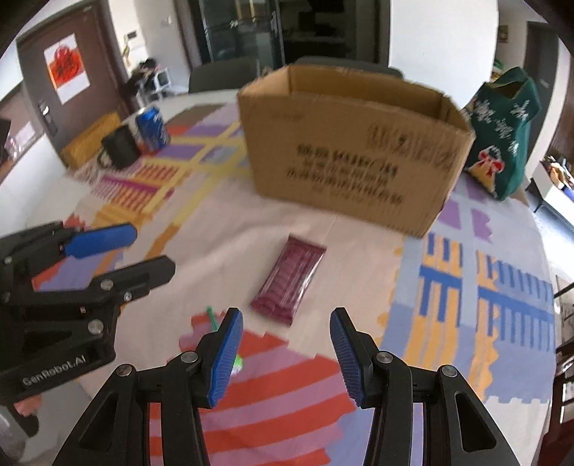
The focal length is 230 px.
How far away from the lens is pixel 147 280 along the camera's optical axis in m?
0.110

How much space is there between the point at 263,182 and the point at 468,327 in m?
0.305

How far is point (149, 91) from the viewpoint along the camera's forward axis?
1564mm

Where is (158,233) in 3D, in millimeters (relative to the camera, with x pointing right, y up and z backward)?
(-185, 2, -298)

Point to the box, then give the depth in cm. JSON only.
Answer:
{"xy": [353, 151], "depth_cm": 20.4}

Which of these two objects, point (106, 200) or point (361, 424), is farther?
point (106, 200)

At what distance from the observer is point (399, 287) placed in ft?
0.719

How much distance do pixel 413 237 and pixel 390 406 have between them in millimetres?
248

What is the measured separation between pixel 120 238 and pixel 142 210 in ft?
0.776

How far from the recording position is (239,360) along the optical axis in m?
0.184

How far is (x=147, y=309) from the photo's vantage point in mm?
224

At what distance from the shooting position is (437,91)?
8.46 inches

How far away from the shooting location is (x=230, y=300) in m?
0.227

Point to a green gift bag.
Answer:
[504,135]

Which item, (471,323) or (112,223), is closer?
(471,323)

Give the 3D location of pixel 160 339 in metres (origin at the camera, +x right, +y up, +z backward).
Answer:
(-0.136, -0.111, -0.201)

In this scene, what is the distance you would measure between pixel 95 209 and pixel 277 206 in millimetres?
403

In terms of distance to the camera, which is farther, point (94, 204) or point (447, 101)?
point (94, 204)

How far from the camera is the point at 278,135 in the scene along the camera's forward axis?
0.226m
